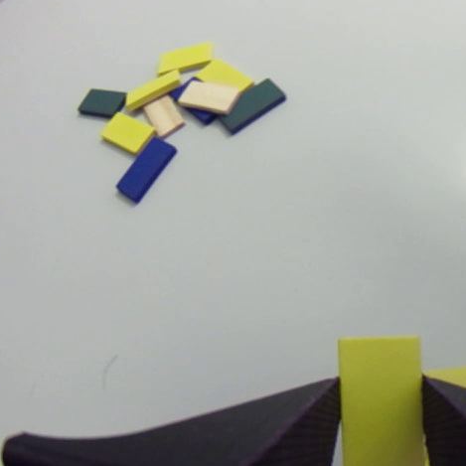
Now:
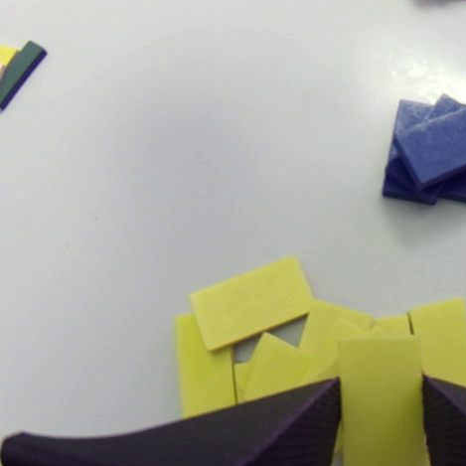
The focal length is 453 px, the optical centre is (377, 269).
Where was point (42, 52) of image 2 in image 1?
[282, 96]
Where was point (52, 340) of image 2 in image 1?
[255, 365]
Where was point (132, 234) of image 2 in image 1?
[359, 304]
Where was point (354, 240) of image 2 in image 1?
out of view
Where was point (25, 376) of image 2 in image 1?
[213, 385]
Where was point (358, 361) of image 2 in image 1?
out of view
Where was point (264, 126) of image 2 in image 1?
out of view
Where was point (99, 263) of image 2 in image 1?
[322, 317]
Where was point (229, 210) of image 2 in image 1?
[447, 311]
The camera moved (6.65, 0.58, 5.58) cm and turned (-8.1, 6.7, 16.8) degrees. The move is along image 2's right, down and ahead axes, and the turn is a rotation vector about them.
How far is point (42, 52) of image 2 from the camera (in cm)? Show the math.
Match in image 1: (282, 96)
Lens distortion: too large to triangulate
Estimated depth ≈ 18.1 cm
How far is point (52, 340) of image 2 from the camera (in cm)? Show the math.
Match in image 1: (255, 365)
Lens distortion: too large to triangulate
Estimated depth ≈ 15.5 cm
